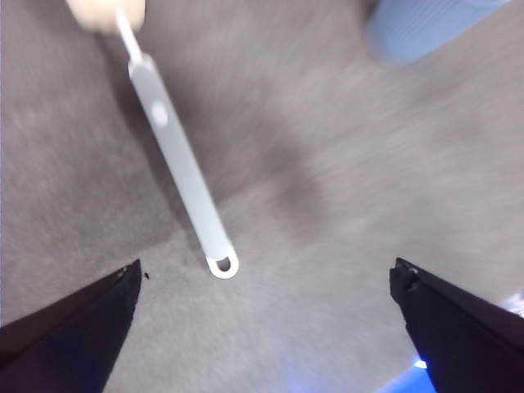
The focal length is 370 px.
**Question:** I need the distance between the fingertips and the grey handle. (in mm)
**Answer:** 147

